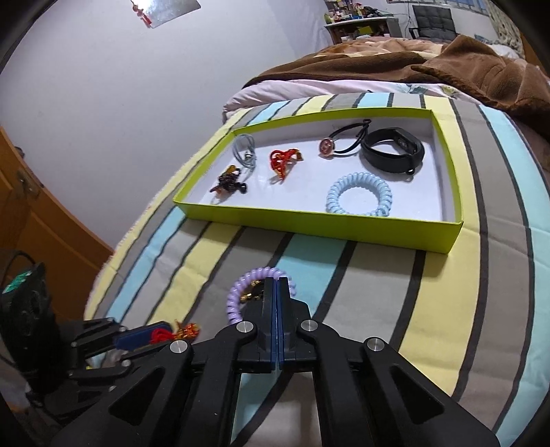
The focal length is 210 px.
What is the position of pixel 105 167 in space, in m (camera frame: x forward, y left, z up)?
(0.899, 0.976, 0.371)

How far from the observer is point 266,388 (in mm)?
106

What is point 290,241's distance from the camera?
0.17 metres

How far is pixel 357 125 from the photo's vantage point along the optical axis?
0.20 meters

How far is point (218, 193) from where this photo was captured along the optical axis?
0.835ft

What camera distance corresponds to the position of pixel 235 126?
393 millimetres

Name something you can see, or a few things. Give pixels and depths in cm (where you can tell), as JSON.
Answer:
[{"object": "red knot", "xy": [283, 160], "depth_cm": 21.4}, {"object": "blue coil tie", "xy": [359, 194]}, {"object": "purple coil tie", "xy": [240, 292]}, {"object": "lime-green tray", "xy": [319, 225], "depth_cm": 14.3}, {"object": "black band", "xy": [393, 152]}, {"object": "wooden door", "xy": [34, 220]}]

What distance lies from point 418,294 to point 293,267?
90 mm

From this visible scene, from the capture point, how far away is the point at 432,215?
0.408 feet

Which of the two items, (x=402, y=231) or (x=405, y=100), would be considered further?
(x=405, y=100)

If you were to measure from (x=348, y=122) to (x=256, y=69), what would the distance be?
1.51 m

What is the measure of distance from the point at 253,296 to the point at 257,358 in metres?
0.08

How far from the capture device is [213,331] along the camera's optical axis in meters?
0.14

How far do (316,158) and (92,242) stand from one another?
3.511 feet

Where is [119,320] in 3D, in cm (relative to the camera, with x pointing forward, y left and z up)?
(19.9, 19.6, -11.5)

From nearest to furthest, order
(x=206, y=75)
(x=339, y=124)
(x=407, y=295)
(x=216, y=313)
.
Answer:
(x=407, y=295)
(x=216, y=313)
(x=339, y=124)
(x=206, y=75)

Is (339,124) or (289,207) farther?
(339,124)

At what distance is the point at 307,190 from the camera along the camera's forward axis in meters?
0.19
